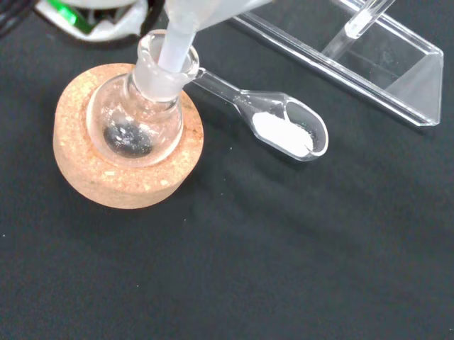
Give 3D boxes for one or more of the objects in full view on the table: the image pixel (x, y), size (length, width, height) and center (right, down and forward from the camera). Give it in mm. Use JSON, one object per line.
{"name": "glass weighing funnel", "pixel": [280, 120], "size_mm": [101, 30, 26], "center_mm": [25, -38, 295]}

